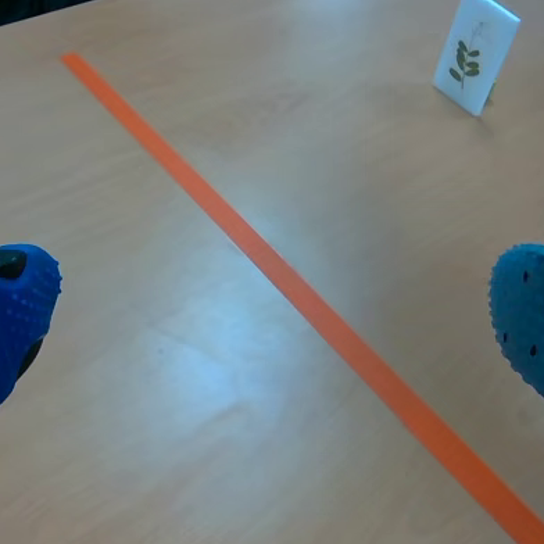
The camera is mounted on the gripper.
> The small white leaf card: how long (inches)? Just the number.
3.5
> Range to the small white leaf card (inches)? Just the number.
18.7
